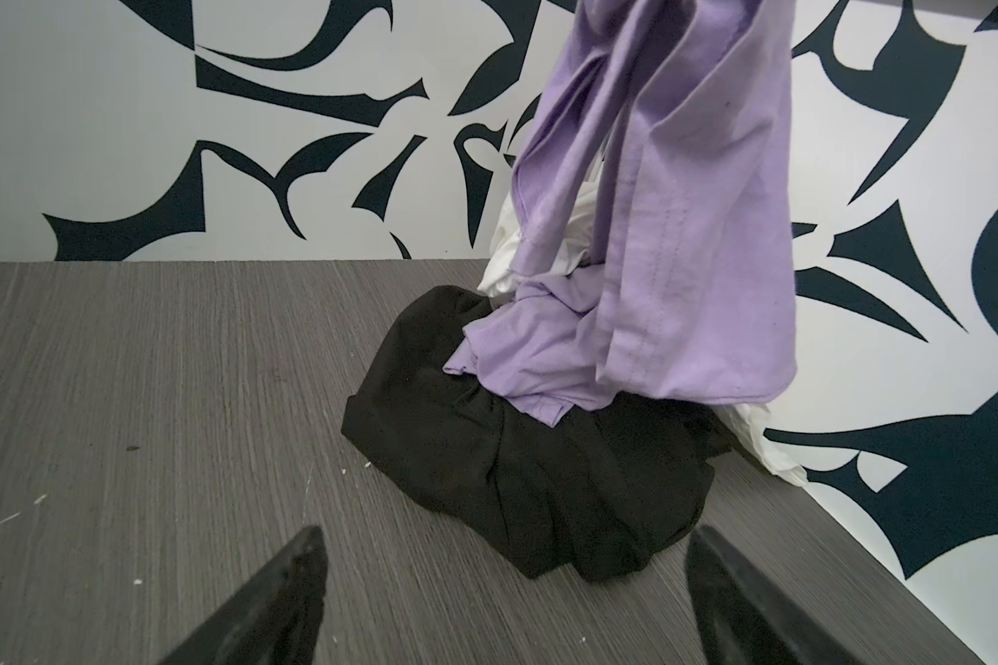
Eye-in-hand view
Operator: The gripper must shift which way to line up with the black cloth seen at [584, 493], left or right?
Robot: Right
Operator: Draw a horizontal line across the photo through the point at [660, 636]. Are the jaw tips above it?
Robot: Yes
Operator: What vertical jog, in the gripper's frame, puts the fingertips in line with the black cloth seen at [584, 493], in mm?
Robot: 147 millimetres down
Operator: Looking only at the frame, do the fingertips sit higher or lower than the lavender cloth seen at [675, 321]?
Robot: Lower
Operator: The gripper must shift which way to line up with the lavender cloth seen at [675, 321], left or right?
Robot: Right
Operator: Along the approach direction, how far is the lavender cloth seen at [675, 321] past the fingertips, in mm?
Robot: 128 millimetres
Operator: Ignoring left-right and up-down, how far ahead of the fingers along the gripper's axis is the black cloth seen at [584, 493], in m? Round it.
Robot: 0.14 metres
